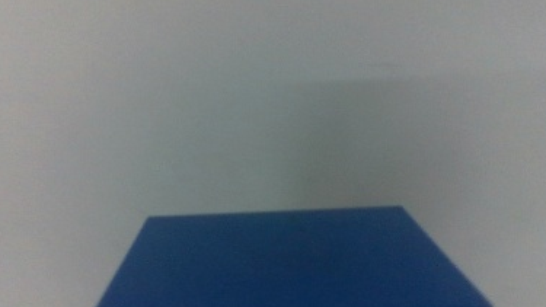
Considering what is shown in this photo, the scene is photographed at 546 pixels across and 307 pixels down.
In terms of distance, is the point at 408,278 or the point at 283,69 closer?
the point at 408,278

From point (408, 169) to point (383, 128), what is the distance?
24mm

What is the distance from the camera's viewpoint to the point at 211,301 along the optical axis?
94 mm

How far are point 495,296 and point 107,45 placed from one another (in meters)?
0.225

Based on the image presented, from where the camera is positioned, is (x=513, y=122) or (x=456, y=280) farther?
(x=513, y=122)

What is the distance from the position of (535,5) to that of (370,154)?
11.3 centimetres

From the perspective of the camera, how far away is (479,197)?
1.077ft

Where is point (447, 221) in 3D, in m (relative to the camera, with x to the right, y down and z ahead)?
(0.086, 0.034, 0.326)

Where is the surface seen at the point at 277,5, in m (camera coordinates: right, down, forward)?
(0.002, -0.072, 0.325)

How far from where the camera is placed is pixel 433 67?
13.02 inches

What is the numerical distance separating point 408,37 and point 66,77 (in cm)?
16.6

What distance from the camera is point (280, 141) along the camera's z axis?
32.1cm

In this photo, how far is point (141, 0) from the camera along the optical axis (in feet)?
1.044

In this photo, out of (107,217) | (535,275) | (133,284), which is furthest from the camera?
(535,275)

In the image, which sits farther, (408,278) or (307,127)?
(307,127)

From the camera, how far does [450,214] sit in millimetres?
326

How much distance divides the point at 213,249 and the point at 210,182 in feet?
0.627

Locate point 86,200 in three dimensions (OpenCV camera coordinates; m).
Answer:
(-0.087, 0.022, 0.308)

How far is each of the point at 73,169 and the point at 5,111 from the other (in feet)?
0.135

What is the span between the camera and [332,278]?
0.350ft

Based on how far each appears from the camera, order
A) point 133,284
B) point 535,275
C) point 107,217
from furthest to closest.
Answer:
point 535,275, point 107,217, point 133,284

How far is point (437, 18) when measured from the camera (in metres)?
0.333

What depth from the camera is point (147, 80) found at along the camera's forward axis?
0.315 metres
